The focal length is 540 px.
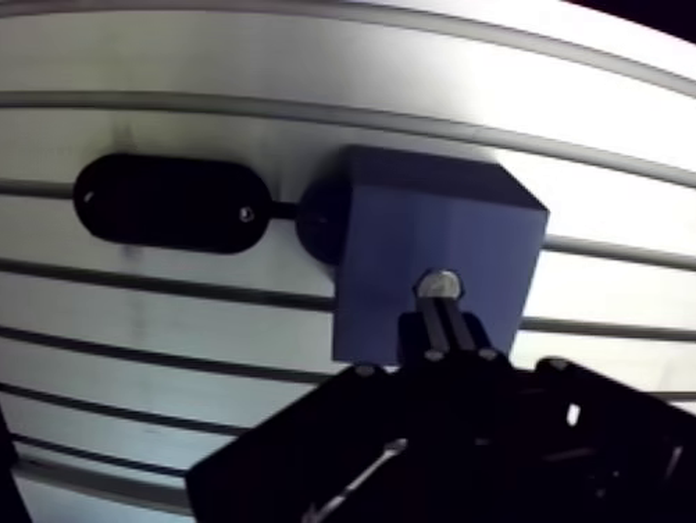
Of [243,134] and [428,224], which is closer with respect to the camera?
[428,224]

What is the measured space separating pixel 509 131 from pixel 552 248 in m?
0.071

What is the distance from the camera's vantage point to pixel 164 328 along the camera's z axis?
291 mm

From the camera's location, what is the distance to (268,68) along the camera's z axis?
0.763 feet

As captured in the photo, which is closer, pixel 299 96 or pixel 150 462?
pixel 299 96

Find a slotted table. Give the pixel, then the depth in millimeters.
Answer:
(659,299), 283 millimeters

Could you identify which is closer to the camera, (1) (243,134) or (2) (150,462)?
(1) (243,134)

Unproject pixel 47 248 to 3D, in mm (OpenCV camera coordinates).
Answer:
(-171, -8, 269)

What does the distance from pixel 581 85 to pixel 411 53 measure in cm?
8.6

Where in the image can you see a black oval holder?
(166, 203)

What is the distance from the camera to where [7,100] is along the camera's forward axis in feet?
0.787

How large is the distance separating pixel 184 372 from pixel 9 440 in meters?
0.180

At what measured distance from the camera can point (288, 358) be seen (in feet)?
0.978

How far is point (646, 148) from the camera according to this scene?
0.245 meters

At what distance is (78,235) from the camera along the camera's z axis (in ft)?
0.874

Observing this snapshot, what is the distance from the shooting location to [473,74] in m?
0.233

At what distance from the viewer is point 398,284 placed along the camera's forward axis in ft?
0.656

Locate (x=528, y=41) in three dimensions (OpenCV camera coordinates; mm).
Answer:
(87, -106, 231)

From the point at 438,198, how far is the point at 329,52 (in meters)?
0.093

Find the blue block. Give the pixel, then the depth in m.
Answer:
(429, 223), 0.190 m
